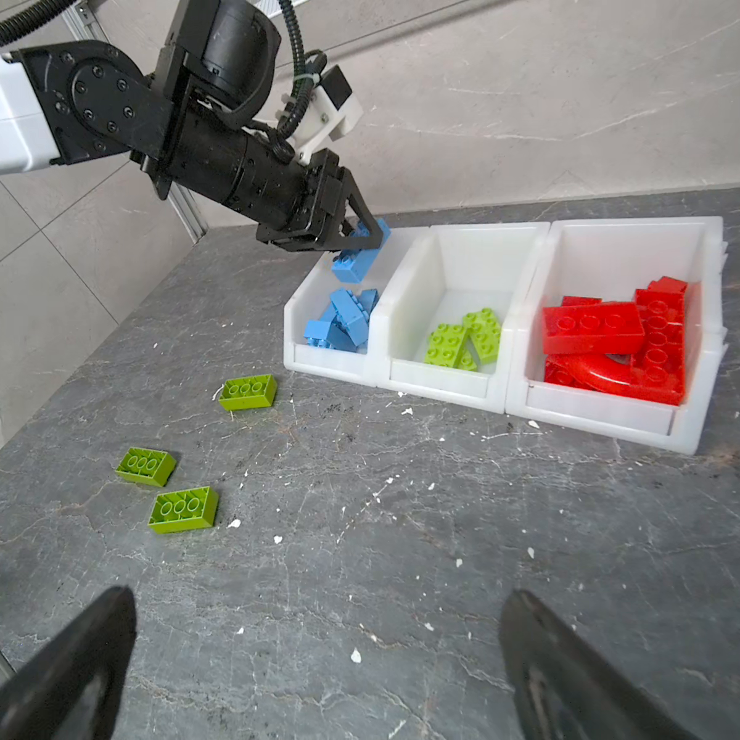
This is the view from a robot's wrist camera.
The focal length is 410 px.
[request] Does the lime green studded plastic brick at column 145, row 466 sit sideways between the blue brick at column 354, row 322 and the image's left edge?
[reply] Yes.
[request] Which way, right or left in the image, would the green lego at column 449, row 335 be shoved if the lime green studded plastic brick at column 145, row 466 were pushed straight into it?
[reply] Right.
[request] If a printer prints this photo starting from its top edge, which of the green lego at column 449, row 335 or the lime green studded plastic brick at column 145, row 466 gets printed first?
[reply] The green lego.
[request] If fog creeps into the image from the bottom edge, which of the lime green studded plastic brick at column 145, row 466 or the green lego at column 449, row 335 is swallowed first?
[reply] The lime green studded plastic brick.
